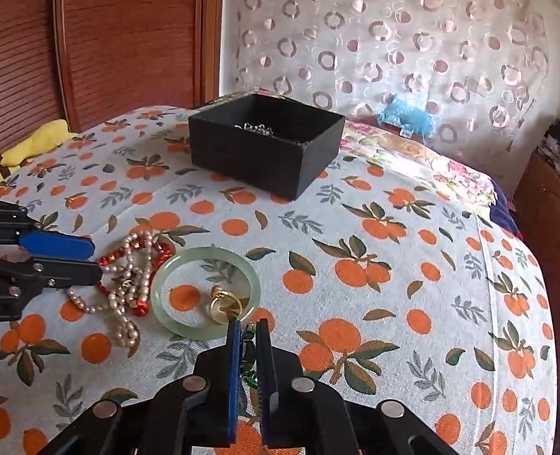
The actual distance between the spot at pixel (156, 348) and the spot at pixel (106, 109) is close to 1.04 meters.
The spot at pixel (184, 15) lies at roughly 0.97 meters from the camera.
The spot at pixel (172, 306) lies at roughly 0.17 meters from the camera.
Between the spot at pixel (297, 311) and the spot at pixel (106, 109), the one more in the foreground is the spot at pixel (297, 311).
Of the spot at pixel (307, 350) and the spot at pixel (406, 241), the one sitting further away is the spot at pixel (406, 241).
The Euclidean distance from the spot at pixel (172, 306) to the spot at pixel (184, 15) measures 1.33 meters.
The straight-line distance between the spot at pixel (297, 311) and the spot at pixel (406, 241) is 0.13 meters.
